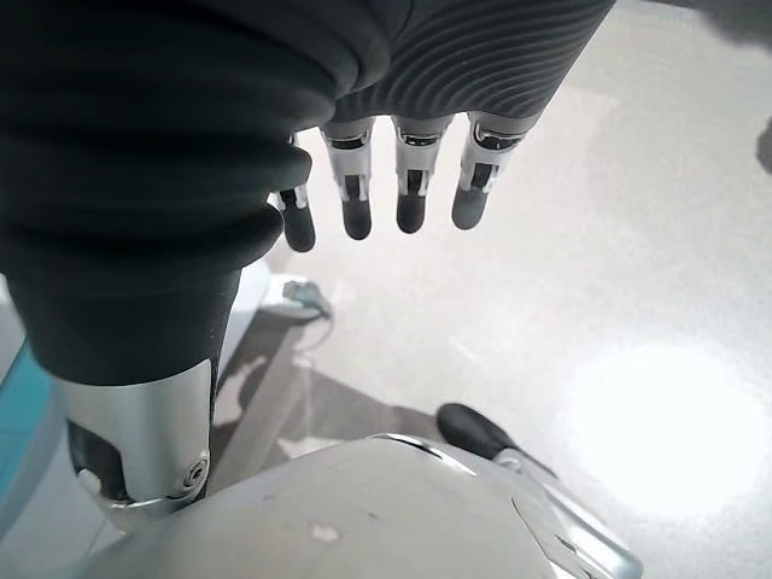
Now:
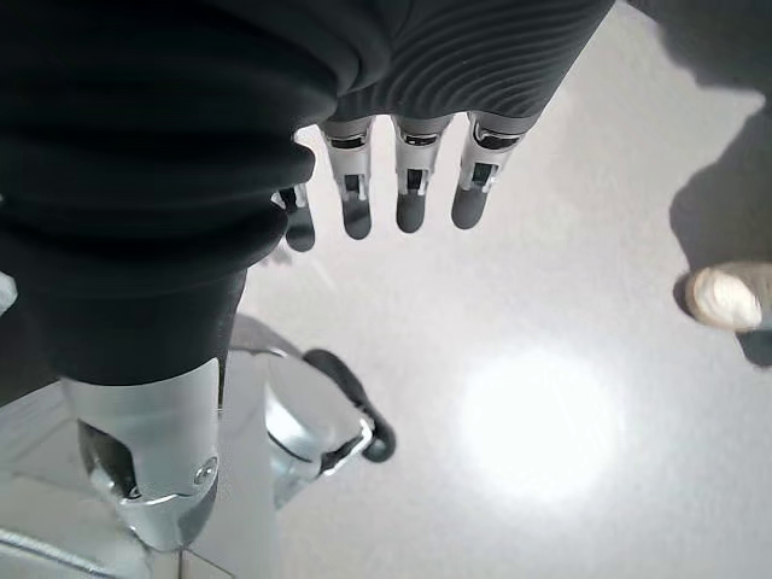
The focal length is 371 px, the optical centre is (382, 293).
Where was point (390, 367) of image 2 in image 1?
[526, 405]
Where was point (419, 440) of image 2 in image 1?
[580, 476]
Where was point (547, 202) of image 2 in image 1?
[638, 202]
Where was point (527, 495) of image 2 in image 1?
[722, 513]
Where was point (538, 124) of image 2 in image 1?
[603, 132]
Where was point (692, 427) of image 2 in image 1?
out of view
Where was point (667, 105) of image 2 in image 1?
[732, 74]
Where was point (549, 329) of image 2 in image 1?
[687, 329]
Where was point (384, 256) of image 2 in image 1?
[486, 297]
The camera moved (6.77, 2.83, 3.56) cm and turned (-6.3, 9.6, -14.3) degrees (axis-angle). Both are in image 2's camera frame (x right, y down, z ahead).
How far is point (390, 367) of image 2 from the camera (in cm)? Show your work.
In image 1: (526, 405)
Lens distortion: small
Without the rotation = (526, 405) rotated by (6.3, -9.6, 14.3) degrees = (431, 380)
Disparity in x = 431 − 390 = 41 px
Pixels from centre = 431 − 382 = 49 px
Depth = (focal length × move right − pixels from centre × move ahead) / disparity = (371 × 6.77 − 49 × 3.56) / 41 = (2511.67 − 174.44) / 41 = 2337.23 / 41 = 57.0 cm
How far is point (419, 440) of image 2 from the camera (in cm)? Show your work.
In image 1: (580, 476)
Lens distortion: small
Without the rotation = (580, 476) rotated by (6.3, -9.6, 14.3) degrees = (459, 450)
Disparity in x = 459 − 419 = 40 px
Pixels from centre = 459 − 382 = 77 px
Depth = (focal length × move right − pixels from centre × move ahead) / disparity = (371 × 6.77 − 77 × 3.56) / 40 = (2511.67 − 274.12) / 40 = 2237.55 / 40 = 55.9 cm
